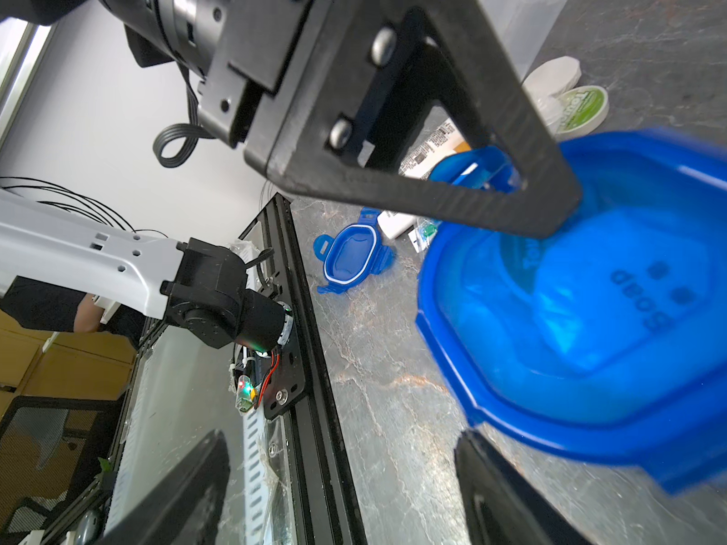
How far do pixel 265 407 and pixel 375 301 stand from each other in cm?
17.2

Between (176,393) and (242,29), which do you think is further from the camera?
(176,393)

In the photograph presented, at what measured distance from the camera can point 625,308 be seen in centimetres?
8.4

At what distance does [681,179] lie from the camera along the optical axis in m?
0.083

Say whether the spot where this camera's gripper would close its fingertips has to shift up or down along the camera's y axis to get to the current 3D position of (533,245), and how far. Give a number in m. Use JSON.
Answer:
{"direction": "up", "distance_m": 0.058}

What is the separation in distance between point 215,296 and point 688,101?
39.9 centimetres

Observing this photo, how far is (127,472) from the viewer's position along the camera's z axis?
51.2 cm

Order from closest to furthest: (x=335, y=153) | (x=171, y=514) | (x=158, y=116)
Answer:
(x=171, y=514), (x=335, y=153), (x=158, y=116)

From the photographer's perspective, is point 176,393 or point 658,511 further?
point 176,393

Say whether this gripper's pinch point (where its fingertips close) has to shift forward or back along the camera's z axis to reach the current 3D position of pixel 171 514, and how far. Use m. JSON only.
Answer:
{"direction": "back", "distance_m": 0.033}

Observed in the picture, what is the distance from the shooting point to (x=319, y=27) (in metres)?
0.073

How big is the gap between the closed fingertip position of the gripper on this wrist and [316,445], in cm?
22.2

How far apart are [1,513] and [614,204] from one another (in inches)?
69.16

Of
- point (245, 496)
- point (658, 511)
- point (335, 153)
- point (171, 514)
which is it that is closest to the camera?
point (171, 514)

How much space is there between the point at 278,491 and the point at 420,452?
15.6 centimetres

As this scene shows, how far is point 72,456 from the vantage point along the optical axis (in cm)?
113.3

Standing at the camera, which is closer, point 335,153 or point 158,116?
point 335,153

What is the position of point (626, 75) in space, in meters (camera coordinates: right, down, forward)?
(0.209, -0.147, 0.259)

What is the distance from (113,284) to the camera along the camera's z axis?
0.259 metres

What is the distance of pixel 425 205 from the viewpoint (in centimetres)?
8.8

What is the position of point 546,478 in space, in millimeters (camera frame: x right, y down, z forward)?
(104, 110, 183)

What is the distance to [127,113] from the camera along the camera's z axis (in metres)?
0.459

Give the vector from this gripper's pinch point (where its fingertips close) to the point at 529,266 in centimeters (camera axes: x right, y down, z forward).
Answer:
(5.7, -5.2, 0.4)

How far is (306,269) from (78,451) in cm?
145.4

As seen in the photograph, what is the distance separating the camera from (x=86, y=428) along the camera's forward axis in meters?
1.188

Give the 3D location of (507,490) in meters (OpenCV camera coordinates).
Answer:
(0.032, 0.045, 0.071)

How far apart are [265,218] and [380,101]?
0.549 meters
